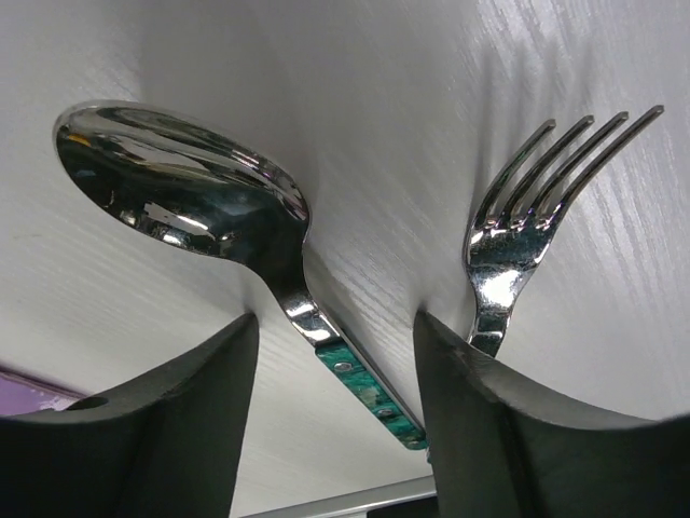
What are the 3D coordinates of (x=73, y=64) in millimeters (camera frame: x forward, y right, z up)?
(83, -54, 39)

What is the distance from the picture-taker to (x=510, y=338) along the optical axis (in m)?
0.154

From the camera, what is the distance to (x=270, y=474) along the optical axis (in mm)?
263

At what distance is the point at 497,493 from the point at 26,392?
0.194m

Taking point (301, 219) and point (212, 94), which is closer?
point (212, 94)

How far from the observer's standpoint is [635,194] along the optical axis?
0.352 feet

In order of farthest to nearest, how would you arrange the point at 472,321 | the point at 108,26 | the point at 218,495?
the point at 472,321 → the point at 218,495 → the point at 108,26

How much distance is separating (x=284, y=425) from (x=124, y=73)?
0.569 ft

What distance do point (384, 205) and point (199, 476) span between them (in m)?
0.075

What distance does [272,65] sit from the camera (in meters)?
0.084

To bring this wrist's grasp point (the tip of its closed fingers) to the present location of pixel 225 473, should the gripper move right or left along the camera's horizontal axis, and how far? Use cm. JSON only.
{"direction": "left", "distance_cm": 2.6}

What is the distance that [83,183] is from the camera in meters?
0.084

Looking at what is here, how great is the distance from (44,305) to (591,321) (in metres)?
0.187

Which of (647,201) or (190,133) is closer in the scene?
(190,133)

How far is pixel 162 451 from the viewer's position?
6.9 cm

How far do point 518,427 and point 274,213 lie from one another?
0.067 meters

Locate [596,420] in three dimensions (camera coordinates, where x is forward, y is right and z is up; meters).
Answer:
(0.060, 0.036, -0.023)

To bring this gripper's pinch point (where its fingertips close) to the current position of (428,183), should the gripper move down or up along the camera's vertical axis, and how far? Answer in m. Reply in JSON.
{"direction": "up", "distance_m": 0.040}

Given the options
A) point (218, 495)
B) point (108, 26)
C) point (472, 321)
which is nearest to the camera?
point (108, 26)

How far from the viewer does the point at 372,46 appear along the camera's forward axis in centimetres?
8.1

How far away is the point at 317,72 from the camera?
0.085 metres

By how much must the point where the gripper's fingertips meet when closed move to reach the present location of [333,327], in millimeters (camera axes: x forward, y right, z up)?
(-8, 0, -2)

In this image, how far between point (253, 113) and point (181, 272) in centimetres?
5.8

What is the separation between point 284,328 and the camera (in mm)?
149

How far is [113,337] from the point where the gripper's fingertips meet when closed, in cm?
8.0

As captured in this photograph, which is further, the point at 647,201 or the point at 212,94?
the point at 647,201

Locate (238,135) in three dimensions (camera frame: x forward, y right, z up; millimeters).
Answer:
(95, -24, 29)
